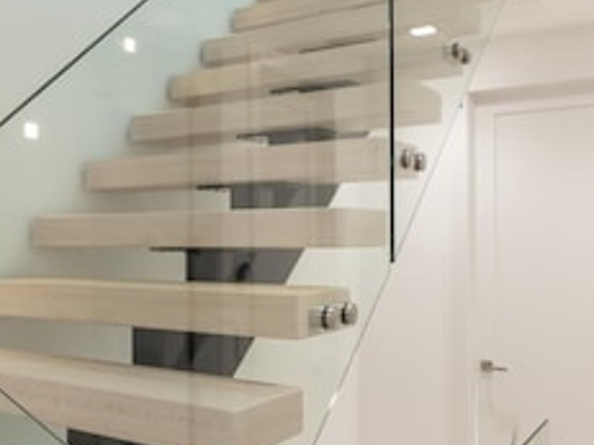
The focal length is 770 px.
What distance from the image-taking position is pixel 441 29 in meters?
2.87

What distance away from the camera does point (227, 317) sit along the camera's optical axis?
203 cm

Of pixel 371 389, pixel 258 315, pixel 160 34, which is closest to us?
pixel 258 315

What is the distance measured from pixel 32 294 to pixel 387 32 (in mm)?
1395

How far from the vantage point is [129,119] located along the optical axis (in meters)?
2.71

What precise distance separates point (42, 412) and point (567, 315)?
10.8 feet

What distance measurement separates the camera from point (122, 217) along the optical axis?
2.30 meters

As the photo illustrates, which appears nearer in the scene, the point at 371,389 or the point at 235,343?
the point at 235,343

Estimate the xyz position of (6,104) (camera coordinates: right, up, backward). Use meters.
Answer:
(-0.99, 0.41, -2.52)

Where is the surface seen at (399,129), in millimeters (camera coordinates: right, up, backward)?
(282, 280, -2546)

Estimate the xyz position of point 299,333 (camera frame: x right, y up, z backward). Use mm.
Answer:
(-9, -266, -1913)

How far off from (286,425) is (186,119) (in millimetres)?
1180

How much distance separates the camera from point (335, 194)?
8.13 feet

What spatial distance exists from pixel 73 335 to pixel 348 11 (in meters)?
1.45

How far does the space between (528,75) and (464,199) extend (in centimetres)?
70

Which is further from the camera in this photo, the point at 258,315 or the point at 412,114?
the point at 412,114

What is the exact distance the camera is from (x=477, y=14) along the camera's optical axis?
10.5 ft

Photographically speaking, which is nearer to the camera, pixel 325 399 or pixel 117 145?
pixel 325 399

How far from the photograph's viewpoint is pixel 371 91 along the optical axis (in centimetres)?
254

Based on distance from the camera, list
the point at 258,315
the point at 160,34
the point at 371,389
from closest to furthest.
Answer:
the point at 258,315 < the point at 160,34 < the point at 371,389

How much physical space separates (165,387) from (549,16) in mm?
3082

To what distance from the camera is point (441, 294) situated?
4652 millimetres

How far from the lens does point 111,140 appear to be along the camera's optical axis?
2.64 m
